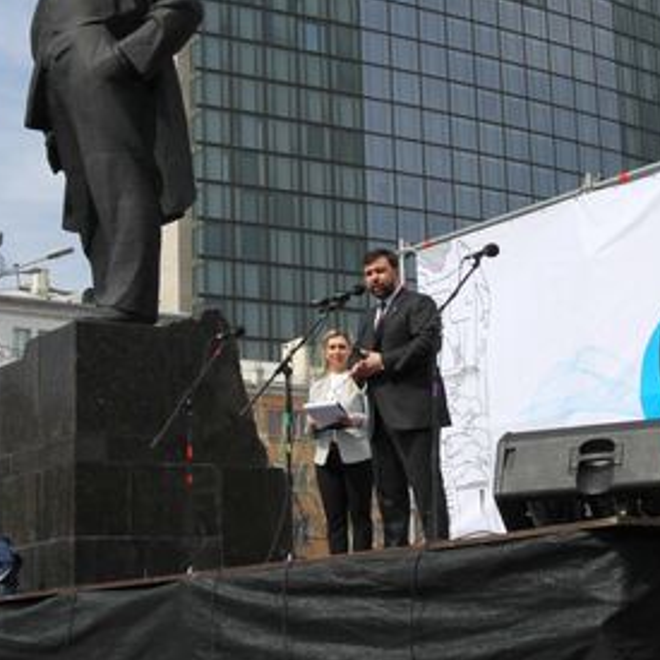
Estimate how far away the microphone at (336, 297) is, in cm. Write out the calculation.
Edge pixels: (312, 307), (365, 287)
Actual size parallel to the image plane ≈ 29.5 cm
Size in the image = √((365 − 312)² + (307 − 287)²) = 57 px
Focal length ≈ 1520 px
Depth = focal length × actual size / size in the image = 1520 × 29.5 / 57 = 786.7 cm
